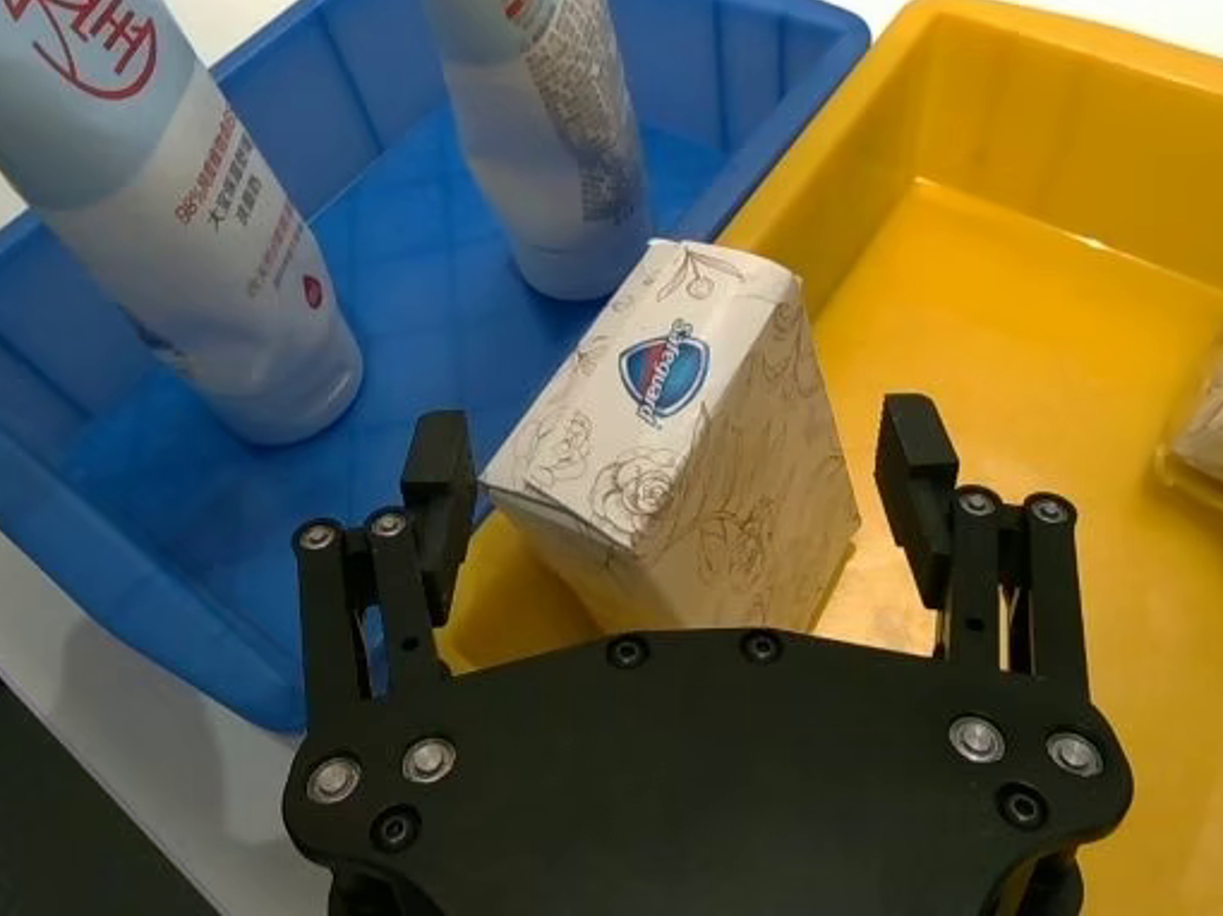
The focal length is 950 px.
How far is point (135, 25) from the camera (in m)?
0.199
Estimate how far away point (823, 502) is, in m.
0.212
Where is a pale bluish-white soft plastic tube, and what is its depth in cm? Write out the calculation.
Location: (121, 128)
Edges: (16, 188), (206, 72)
Apparent span = sqrt((206 - 16)**2 + (188 - 72)**2) = 223 px
Physical span ~ 4.9 cm
Distance = focal length * physical span / apparent span = 950 * 4.9 / 223 = 20.9 cm
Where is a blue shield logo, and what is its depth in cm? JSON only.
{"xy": [670, 375], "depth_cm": 16.0}
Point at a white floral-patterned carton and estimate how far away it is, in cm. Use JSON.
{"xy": [684, 461], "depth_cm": 14.4}
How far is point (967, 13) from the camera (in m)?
0.262
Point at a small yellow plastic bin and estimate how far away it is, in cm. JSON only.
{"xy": [1068, 77], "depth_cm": 25.6}
